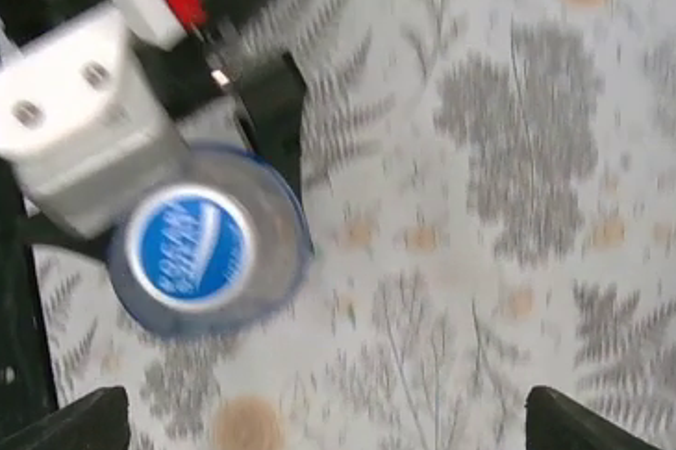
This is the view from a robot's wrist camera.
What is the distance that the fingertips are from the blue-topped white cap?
about 5.0 centimeters
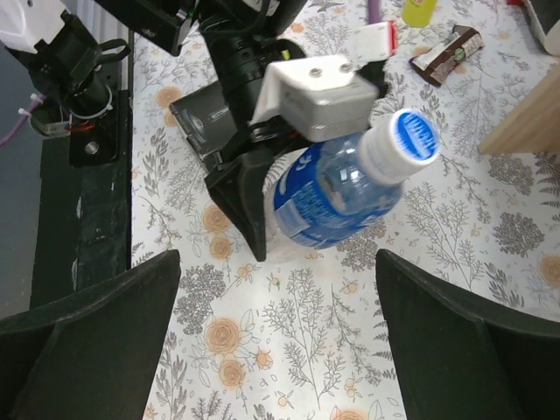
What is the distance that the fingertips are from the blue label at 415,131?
about 8.6 centimeters
